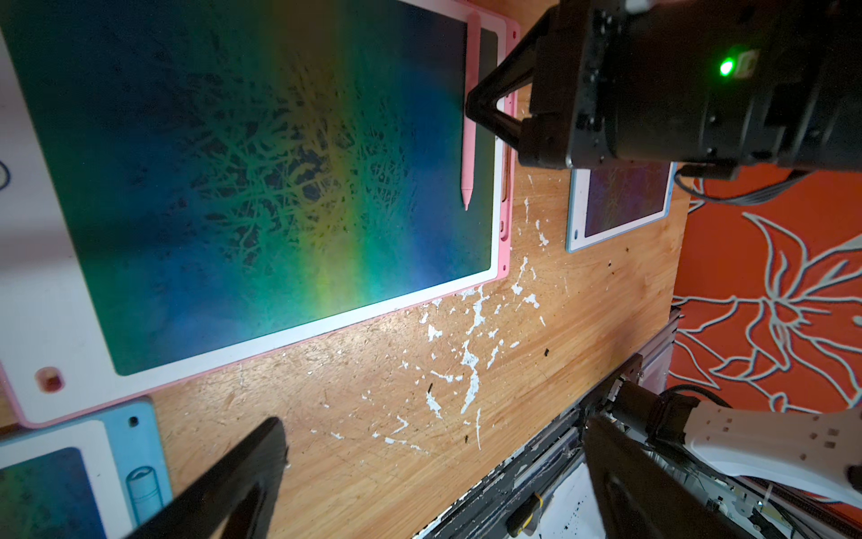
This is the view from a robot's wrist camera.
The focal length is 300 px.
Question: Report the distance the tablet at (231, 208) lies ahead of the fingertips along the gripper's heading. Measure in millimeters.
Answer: 78

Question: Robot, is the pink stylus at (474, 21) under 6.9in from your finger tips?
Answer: no

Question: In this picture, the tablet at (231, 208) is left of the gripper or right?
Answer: left

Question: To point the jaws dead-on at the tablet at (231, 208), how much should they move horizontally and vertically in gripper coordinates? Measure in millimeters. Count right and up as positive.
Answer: (-98, 44)

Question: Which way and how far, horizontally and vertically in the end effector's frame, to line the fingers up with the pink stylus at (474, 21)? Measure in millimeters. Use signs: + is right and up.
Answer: (27, 132)

